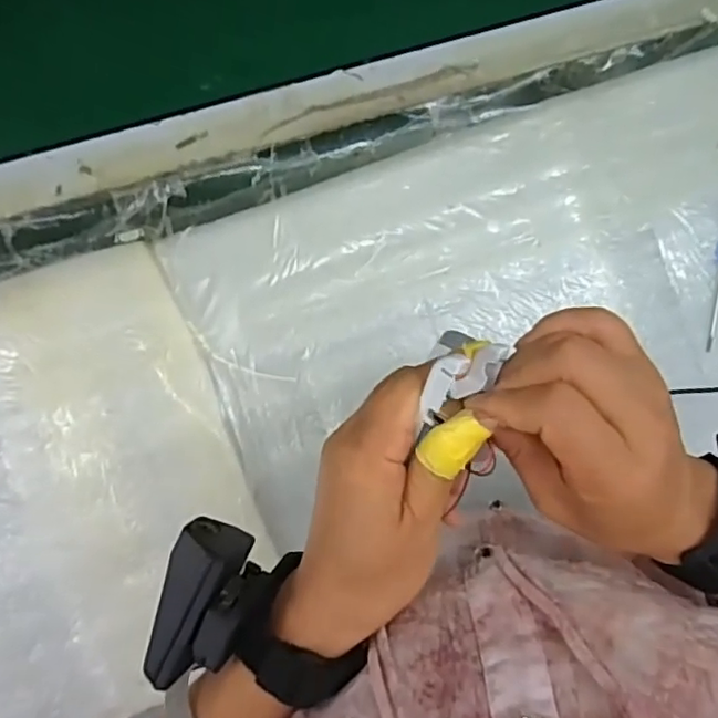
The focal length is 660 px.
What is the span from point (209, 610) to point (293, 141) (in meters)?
0.379

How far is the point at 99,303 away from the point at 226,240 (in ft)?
0.354

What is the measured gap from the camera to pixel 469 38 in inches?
21.30

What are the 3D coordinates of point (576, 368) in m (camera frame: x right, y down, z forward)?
(0.085, 0.004, 0.250)

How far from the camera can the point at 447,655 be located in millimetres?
277

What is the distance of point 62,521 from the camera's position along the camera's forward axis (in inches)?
20.57

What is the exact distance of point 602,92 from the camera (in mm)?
529

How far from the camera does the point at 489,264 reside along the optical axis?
53.1 centimetres

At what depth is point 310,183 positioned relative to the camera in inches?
21.17

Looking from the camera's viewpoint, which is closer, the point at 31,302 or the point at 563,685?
the point at 563,685

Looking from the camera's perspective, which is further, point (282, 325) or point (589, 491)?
point (282, 325)

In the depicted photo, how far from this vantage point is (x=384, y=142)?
53.3cm

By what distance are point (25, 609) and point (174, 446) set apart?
0.548ft

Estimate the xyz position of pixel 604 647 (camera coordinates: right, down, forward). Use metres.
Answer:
(0.104, 0.122, 0.266)

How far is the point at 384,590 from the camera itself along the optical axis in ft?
0.889

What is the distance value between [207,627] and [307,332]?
0.288 meters

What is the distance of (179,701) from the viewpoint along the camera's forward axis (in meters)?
0.307

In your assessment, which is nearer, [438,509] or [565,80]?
[438,509]

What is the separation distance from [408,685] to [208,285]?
356mm

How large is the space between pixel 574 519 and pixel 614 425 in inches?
2.05

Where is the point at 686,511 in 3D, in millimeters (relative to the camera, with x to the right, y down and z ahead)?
(144, 67, 276)
